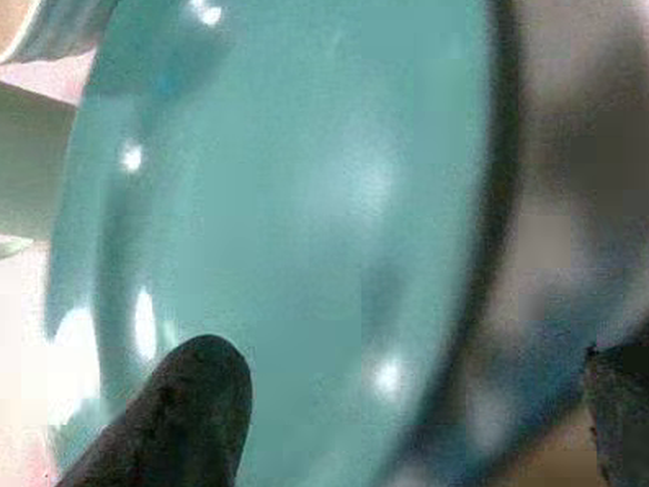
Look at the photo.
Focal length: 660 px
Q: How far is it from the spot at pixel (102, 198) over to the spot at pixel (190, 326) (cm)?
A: 7.7 centimetres
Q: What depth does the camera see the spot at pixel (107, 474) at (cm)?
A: 6.8 centimetres
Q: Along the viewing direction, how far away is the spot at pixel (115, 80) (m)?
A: 0.260 metres
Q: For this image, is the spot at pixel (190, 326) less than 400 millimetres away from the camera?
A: Yep
